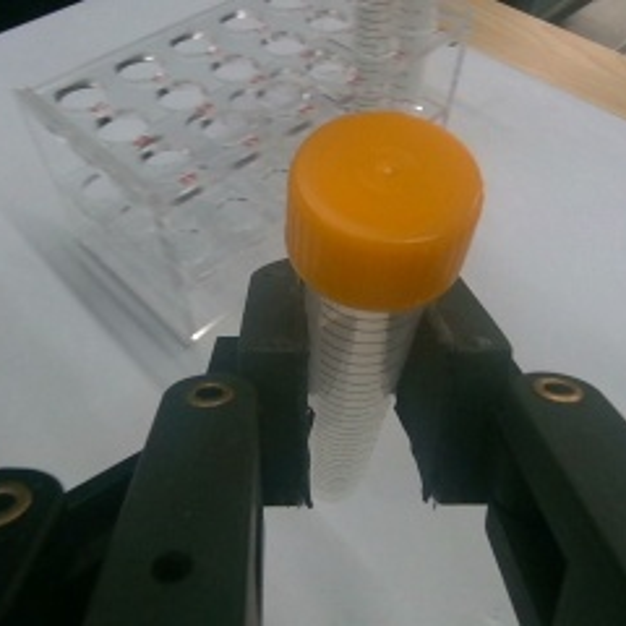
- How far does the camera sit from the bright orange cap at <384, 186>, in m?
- Roughly 0.052 m.
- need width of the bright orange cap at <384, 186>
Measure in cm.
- Something like 1.7 cm.
